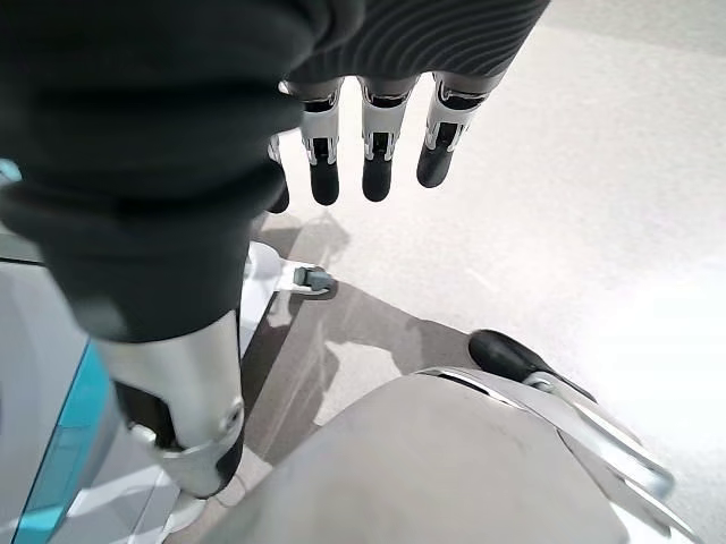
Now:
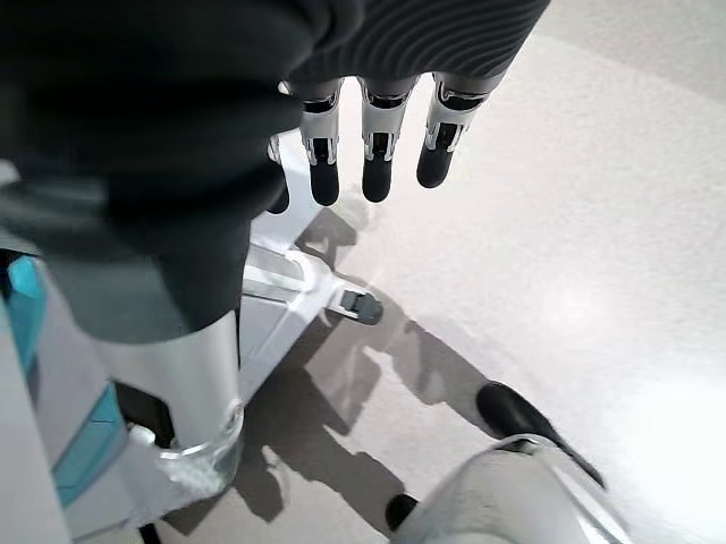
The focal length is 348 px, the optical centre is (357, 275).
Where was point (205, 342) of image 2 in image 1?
on the gripper
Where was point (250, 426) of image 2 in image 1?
hidden
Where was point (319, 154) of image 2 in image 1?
on the gripper
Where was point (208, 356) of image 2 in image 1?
on the gripper
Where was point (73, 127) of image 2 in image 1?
on the gripper
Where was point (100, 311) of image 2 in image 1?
on the gripper
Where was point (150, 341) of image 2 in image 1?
on the gripper
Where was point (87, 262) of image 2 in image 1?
on the gripper
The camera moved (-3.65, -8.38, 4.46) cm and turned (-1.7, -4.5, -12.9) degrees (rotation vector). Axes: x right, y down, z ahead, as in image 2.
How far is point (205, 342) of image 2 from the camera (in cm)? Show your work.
In image 1: it moves with the camera, so can't triangulate
Depth ≈ 6.9 cm
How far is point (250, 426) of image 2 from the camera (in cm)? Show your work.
In image 1: hidden, so can't triangulate
Depth ≈ 78.3 cm
